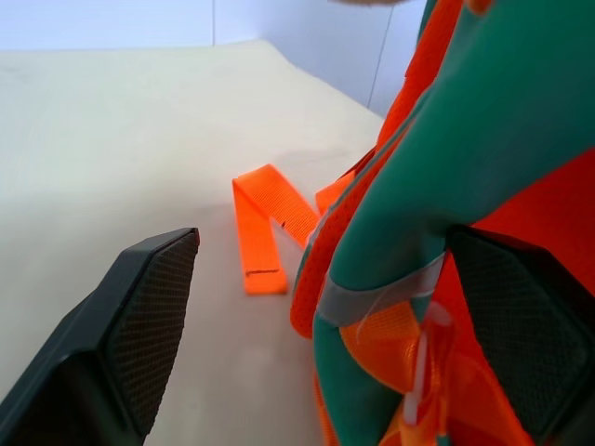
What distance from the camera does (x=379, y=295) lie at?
0.097 metres

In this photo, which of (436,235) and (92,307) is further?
(436,235)

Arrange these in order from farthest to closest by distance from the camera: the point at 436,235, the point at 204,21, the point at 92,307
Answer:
1. the point at 204,21
2. the point at 436,235
3. the point at 92,307

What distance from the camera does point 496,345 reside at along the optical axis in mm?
78

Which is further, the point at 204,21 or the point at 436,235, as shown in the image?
the point at 204,21

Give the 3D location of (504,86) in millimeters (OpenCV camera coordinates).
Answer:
(37, -24, 63)

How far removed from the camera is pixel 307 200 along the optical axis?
0.901ft

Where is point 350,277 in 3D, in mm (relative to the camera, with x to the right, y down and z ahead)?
(15, 14, 94)

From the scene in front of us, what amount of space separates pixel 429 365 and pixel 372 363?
16 millimetres

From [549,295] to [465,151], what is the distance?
3.0 centimetres

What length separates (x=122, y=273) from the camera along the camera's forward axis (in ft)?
0.229

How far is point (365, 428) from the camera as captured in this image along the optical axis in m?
0.105

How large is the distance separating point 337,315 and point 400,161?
1.79 inches

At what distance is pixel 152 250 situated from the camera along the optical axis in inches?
3.01

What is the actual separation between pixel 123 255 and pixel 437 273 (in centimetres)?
7.8

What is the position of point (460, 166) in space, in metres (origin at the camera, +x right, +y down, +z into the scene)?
(0.033, -0.011, 0.072)

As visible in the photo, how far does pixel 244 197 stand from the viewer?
0.248m

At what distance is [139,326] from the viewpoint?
66 mm

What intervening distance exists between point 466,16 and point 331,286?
0.068m

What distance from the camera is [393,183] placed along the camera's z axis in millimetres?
81

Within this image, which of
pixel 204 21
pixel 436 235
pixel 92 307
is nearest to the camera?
pixel 92 307

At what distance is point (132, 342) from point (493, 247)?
7.5 cm
